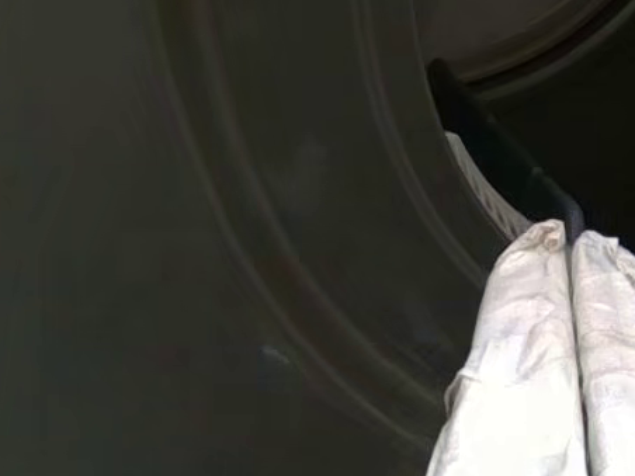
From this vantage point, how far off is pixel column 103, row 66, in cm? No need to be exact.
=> The image puts pixel column 103, row 66 at a depth of 30cm.
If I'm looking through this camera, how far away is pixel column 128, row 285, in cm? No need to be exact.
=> From the lens, pixel column 128, row 285 is about 34cm away.
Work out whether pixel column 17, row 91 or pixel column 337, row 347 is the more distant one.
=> Comparing how far pixel column 17, row 91 and pixel column 337, row 347 are from the camera, the farther is pixel column 337, row 347.
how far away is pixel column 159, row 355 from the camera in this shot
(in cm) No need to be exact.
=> The range from the camera to pixel column 159, row 355 is 35cm.
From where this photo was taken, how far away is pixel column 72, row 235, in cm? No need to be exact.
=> In this image, the depth of pixel column 72, row 235 is roughly 33cm.
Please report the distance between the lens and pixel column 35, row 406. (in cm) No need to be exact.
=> The camera sees pixel column 35, row 406 at a depth of 35cm.
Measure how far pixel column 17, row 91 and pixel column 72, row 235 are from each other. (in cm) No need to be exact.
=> Pixel column 17, row 91 and pixel column 72, row 235 are 5cm apart.
